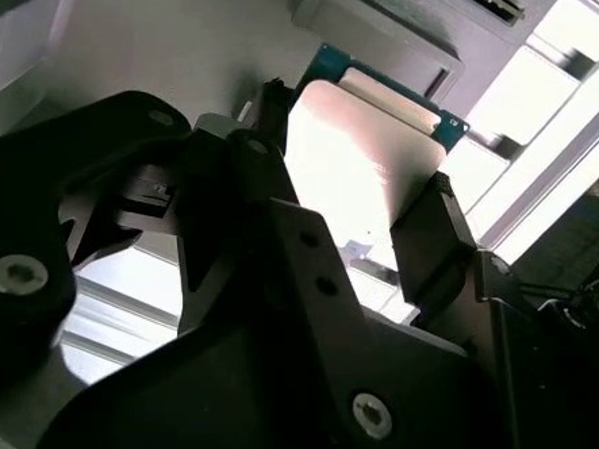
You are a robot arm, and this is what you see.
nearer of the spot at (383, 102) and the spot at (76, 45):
The spot at (383, 102)
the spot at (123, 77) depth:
19.1 cm
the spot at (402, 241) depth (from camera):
15.3 cm
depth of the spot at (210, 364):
6.9 cm
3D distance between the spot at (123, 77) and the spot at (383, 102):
10.1 cm
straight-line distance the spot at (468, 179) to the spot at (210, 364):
17.4 cm
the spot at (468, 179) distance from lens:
21.9 cm
